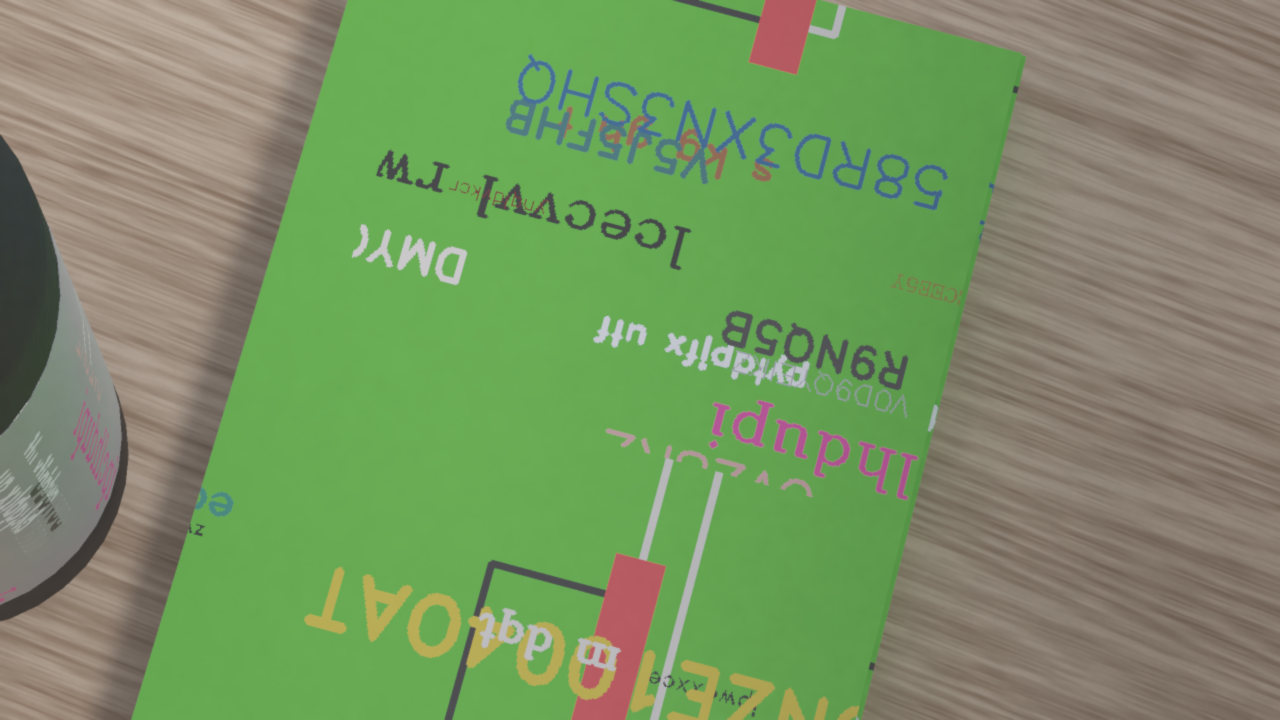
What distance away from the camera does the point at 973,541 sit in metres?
0.66

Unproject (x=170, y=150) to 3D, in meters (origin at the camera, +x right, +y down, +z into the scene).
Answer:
(-0.088, -0.039, 0.674)

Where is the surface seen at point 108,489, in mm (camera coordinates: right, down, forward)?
(-95, 23, 638)

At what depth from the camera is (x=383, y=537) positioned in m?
0.64

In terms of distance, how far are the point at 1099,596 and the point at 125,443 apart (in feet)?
0.59

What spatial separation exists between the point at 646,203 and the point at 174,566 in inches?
4.28

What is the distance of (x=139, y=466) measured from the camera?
659 millimetres

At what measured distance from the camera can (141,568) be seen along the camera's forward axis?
2.146 feet

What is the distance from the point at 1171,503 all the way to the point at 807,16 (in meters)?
0.11

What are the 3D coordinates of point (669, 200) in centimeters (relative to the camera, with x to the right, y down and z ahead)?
(0.5, -2.9, 65.5)

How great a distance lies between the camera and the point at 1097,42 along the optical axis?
2.255 feet

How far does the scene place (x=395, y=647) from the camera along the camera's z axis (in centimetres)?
63.3

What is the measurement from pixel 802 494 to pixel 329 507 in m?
0.09

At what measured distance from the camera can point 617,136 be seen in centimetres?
65.8

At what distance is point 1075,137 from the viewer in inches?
26.86

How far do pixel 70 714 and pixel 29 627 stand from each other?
1.8 cm

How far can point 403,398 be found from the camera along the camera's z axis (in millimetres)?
644

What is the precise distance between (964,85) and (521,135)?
8.3 cm
